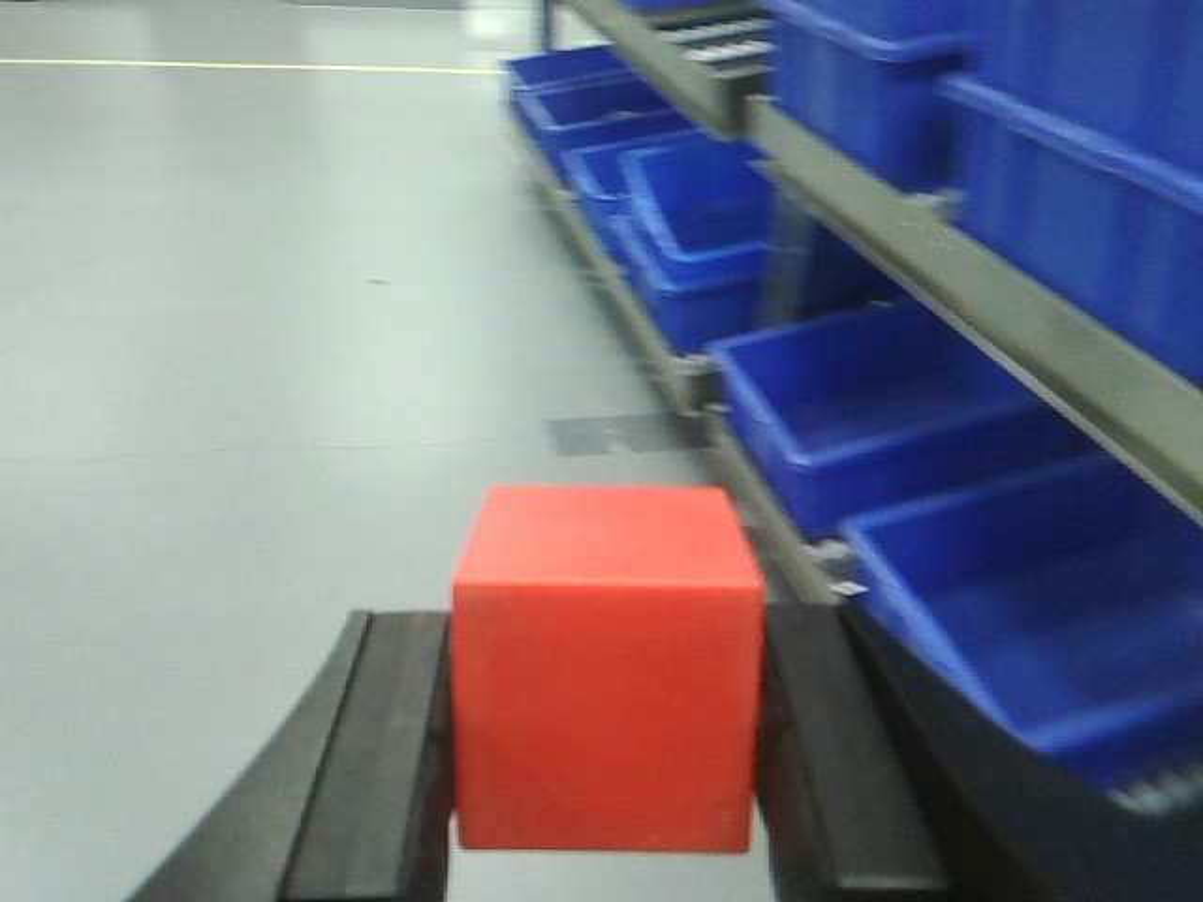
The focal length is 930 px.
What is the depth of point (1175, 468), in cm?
64.3
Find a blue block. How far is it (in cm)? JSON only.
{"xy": [1046, 590], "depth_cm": 125.5}
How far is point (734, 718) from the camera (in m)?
0.111
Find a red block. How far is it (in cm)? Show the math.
Pixel: (608, 615)
Edge pixels: (451, 666), (759, 670)
Span in pixels = sqrt((759 - 451)^2 + (670 - 666)^2) = 308 px
Physical span: about 3.6 cm
Distance from the camera = focal length * physical span / span in pixels = 930 * 3.6 / 308 = 10.9 cm
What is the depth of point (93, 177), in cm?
288.3
